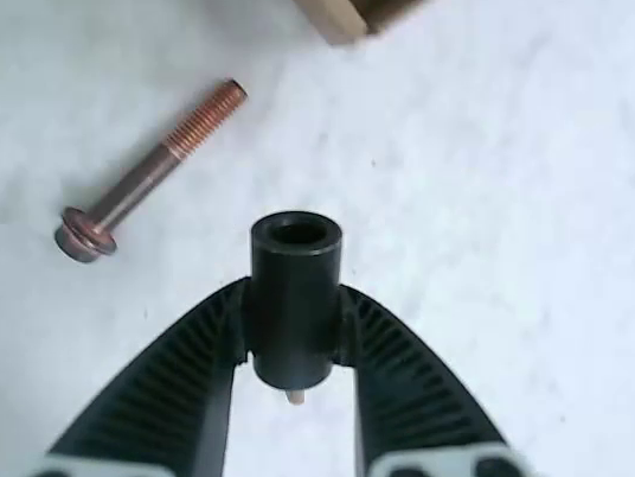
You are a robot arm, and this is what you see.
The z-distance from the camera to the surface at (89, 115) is 17 centimetres.
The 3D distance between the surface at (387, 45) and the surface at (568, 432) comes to 16 centimetres.
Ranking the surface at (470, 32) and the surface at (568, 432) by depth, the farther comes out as the surface at (568, 432).
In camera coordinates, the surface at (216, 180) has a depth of 18 centimetres.
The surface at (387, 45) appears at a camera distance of 18 centimetres.
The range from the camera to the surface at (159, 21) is 17 centimetres.
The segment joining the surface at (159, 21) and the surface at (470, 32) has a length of 10 centimetres.
